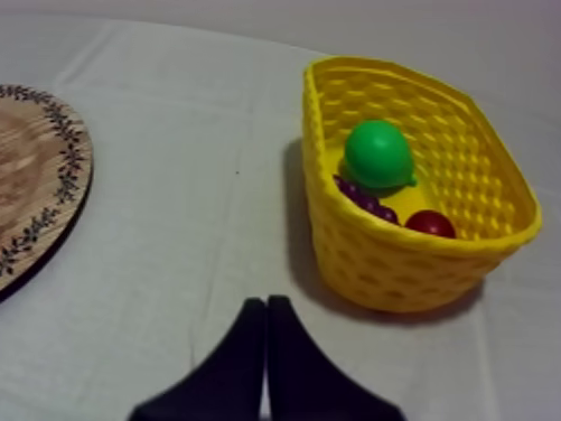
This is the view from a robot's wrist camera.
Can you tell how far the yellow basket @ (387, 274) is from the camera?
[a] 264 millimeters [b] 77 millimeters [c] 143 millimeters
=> [a]
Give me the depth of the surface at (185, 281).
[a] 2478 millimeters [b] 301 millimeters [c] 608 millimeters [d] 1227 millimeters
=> [b]
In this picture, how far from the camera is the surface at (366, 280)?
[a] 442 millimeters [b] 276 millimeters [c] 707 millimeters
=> [b]
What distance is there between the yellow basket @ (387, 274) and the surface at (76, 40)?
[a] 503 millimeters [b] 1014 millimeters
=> [a]
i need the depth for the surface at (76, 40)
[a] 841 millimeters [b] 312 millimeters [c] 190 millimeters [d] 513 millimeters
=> [d]
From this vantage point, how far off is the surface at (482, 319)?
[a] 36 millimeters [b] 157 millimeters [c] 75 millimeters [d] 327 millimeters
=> [d]
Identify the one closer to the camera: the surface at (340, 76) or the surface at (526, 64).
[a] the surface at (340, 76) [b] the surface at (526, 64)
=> [a]
